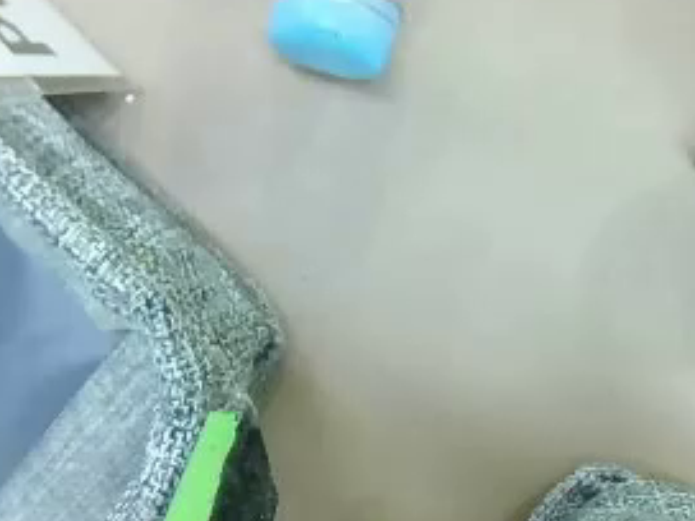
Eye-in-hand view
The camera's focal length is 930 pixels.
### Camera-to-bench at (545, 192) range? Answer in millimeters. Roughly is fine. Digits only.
259

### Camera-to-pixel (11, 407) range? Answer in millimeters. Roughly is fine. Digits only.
248

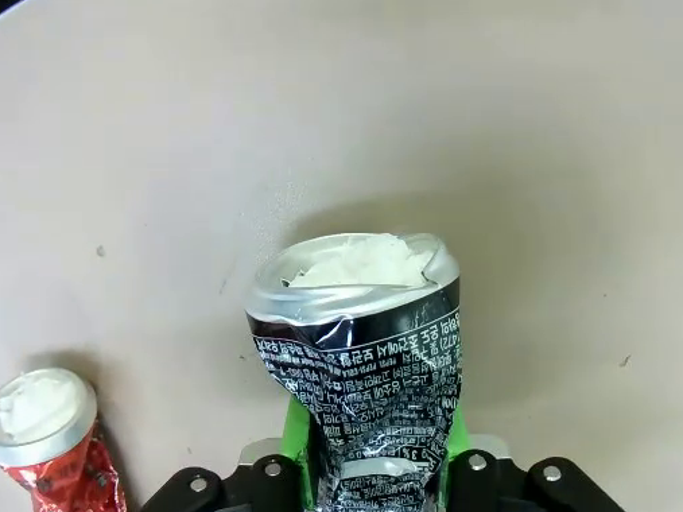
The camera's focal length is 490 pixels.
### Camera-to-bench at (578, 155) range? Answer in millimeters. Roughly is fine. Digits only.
141

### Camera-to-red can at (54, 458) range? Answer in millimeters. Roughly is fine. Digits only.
134

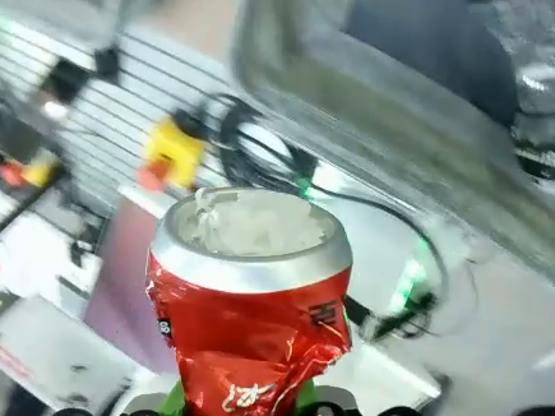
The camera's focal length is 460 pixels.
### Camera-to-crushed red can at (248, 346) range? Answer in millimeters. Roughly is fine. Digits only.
104

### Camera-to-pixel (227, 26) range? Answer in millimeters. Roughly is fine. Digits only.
333

